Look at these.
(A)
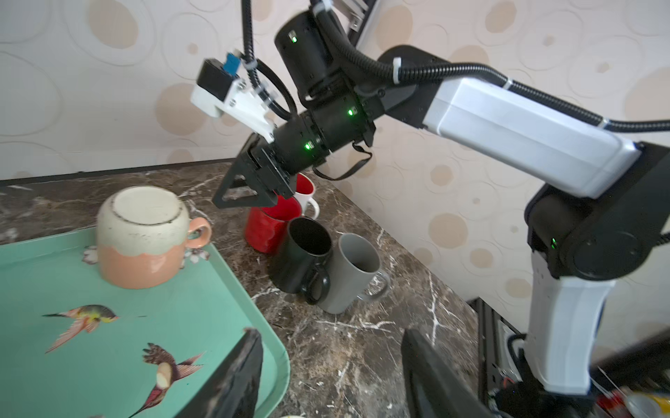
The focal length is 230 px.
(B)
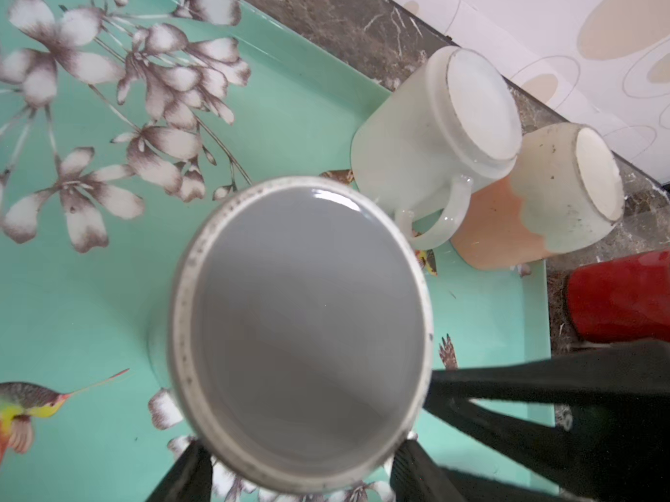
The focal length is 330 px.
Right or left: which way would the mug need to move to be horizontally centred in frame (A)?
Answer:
right
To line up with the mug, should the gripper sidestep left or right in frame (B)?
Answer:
right
